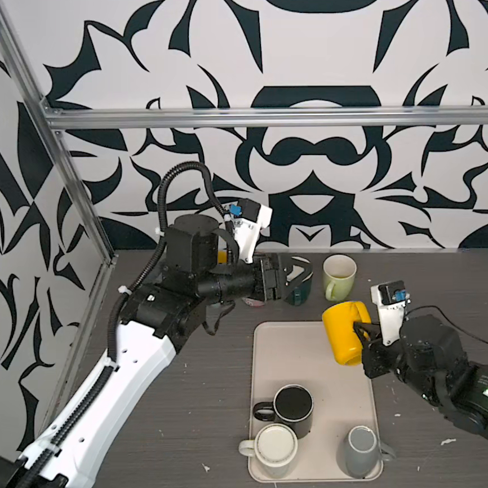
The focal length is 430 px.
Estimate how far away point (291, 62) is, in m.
0.88
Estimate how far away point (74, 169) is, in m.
1.06
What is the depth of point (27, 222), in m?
0.92
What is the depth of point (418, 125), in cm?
99.5
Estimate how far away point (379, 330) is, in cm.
63.9
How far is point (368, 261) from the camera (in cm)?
127.6
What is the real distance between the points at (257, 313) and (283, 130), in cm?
45.2
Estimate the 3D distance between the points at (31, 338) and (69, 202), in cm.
37.5
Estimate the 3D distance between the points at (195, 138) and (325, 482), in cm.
81.3
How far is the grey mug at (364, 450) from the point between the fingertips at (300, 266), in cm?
35.9
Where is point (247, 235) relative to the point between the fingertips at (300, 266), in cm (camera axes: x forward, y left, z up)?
-6.3, 7.9, 4.2
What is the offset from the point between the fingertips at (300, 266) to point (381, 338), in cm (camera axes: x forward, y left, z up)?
-5.7, -12.1, -11.1
